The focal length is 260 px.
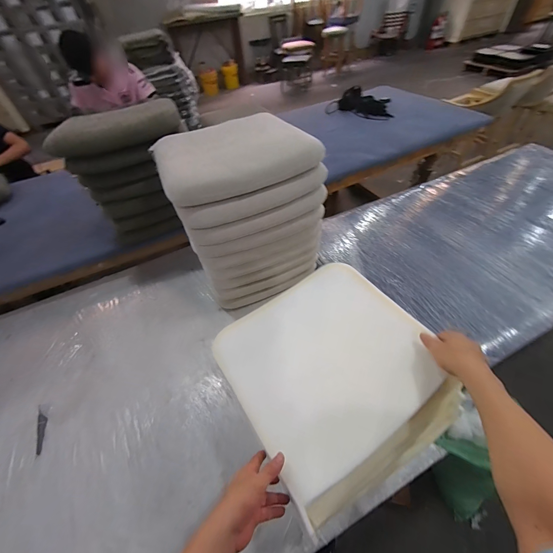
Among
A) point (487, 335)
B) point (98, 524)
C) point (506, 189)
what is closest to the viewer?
point (98, 524)

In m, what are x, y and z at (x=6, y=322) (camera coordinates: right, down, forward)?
(-1.169, 0.199, 1.127)

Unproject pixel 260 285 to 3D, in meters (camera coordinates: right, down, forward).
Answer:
(-0.062, 0.034, 0.991)

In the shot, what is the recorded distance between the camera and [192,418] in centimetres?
80.4

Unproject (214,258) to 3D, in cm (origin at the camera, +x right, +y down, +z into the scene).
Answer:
(-19.8, -5.9, 83.2)

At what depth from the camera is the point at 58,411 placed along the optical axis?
84.4 cm

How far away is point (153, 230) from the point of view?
1180 millimetres

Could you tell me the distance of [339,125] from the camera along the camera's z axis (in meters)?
1.776

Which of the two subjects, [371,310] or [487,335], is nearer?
[371,310]

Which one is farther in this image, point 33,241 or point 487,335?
point 33,241

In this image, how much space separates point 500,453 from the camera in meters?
0.347

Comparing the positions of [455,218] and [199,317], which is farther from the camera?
[455,218]

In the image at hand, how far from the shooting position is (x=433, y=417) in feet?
1.978

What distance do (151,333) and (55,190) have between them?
0.866 metres

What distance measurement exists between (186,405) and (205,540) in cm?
49.7

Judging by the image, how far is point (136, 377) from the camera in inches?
35.61

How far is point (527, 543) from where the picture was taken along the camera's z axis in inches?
11.09

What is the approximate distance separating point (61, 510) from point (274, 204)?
0.999 m

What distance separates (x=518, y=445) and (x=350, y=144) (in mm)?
1434

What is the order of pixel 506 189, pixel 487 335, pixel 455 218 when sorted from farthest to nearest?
pixel 506 189
pixel 455 218
pixel 487 335

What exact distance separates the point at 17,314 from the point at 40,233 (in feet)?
1.252

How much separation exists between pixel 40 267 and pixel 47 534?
0.980 m

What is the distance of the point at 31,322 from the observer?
1103 mm
